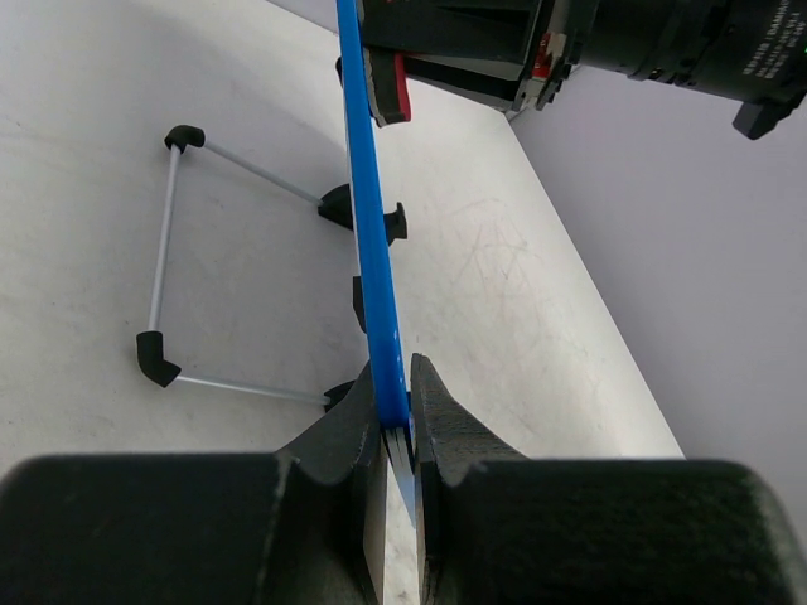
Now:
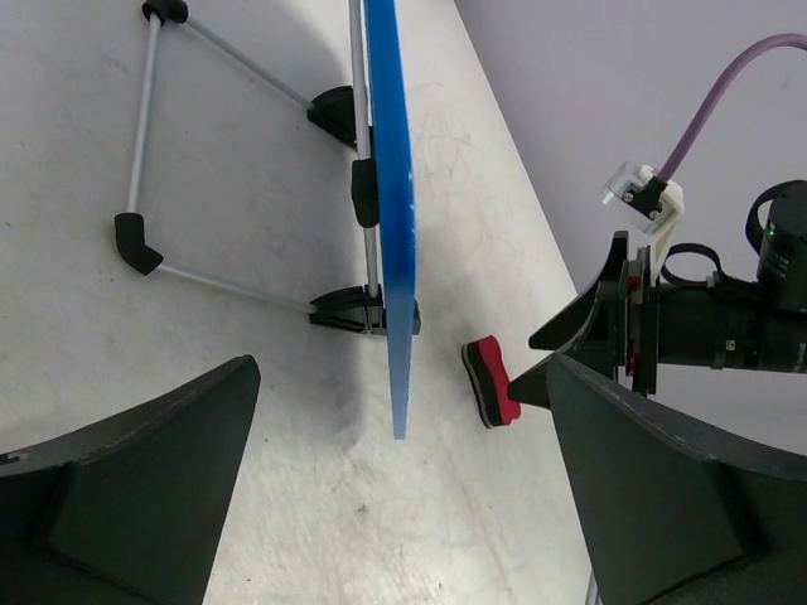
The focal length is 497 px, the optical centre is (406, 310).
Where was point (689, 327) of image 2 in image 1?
moved
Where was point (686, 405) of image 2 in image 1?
[799, 524]
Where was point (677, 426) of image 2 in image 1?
on the gripper
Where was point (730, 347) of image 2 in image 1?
moved
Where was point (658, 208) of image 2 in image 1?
moved
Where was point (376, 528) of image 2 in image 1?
out of view
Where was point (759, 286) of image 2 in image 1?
moved
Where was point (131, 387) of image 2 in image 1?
hidden
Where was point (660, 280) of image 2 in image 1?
moved
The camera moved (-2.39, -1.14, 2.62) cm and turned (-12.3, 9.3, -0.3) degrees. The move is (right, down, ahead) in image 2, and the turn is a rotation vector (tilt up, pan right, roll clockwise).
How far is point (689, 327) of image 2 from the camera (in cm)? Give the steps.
Match in image 1: it moved, so can't triangulate
Depth ≈ 30.7 cm
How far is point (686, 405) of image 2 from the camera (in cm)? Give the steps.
Match in image 1: (799, 524)
Lens distortion: small
With the camera's turn undone = (799, 524) rotated by (12.3, -9.3, 0.3) degrees = (663, 393)
Parallax in x = 663 - 686 = -23 px
Pixels from centre = 663 - 406 = 257 px
Depth = (focal length × move right - pixels from centre × move ahead) / parallax = (497 × (-2.39) - 257 × 2.62) / (-23) = (-1187.83 - 673.34) / (-23) = -1861.17 / (-23) = 80.9 cm
